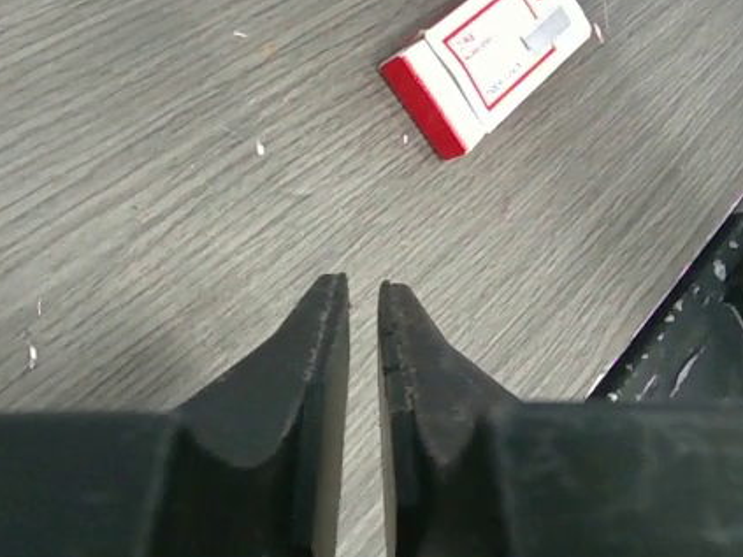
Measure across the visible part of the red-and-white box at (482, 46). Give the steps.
True span: about 3.6 cm
Endpoints: (453, 11), (524, 98)
Span in pixels = sqrt((524 - 453)^2 + (98 - 11)^2) = 112 px
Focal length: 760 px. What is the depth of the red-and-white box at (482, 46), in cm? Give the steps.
Depth = focal length * true span / span in pixels = 760 * 3.6 / 112 = 24.4 cm
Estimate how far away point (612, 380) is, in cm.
26.4
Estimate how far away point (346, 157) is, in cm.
22.3
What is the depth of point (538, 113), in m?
0.271
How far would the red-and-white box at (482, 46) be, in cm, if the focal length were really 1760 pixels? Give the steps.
Depth = focal length * true span / span in pixels = 1760 * 3.6 / 112 = 56.6 cm
